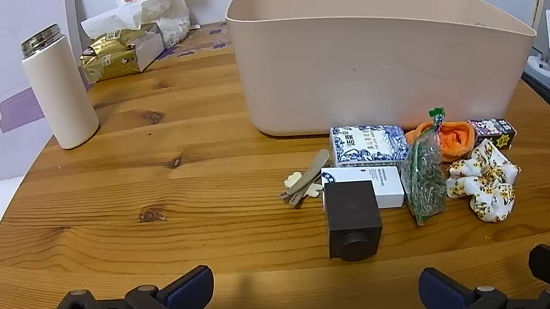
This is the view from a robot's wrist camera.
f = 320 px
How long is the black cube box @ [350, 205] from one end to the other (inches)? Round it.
2 inches
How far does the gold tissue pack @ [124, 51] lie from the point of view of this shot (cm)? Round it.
41 centimetres
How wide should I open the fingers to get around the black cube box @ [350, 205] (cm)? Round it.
3 centimetres
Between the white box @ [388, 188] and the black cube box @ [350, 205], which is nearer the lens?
The black cube box
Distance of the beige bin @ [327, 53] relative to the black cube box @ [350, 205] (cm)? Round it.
11 centimetres
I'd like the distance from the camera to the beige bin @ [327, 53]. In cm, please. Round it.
22 centimetres
